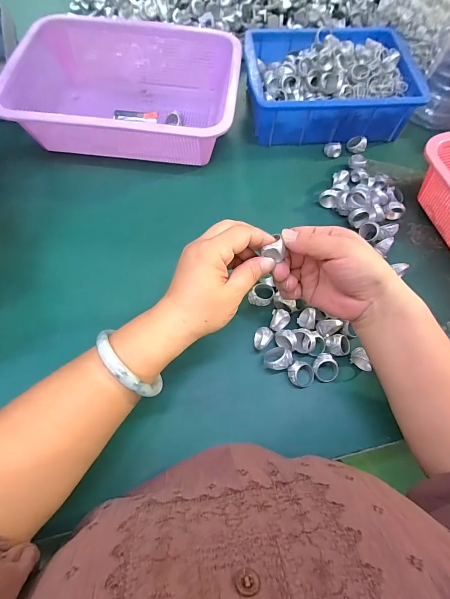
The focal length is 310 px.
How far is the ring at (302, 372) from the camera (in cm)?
33.2
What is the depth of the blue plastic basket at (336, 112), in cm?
48.2
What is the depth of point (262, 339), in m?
0.334
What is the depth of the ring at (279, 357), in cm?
33.4
